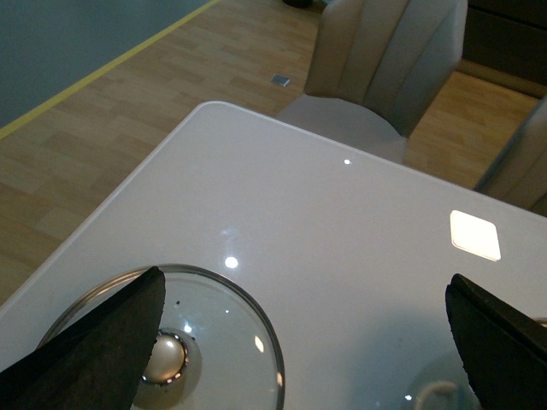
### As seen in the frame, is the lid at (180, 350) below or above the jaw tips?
Below.

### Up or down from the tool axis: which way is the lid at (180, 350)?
Down.

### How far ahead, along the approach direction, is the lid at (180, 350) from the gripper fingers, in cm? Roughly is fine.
11 centimeters.

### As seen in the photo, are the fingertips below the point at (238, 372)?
No.

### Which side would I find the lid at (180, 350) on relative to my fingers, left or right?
Left.

